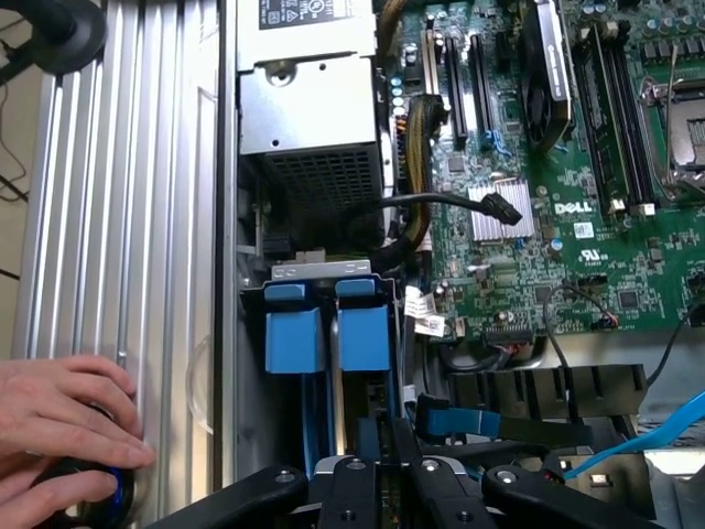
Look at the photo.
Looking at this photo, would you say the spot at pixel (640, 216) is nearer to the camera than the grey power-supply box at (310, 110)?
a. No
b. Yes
a. No

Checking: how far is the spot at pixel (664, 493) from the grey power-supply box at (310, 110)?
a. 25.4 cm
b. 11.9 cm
a. 25.4 cm

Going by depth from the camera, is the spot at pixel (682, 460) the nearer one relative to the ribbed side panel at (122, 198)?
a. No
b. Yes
b. Yes

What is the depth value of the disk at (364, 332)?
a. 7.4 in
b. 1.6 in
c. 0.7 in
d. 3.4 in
a. 7.4 in

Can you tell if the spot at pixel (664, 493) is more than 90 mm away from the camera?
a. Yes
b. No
a. Yes

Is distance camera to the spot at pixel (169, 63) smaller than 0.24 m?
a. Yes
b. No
b. No

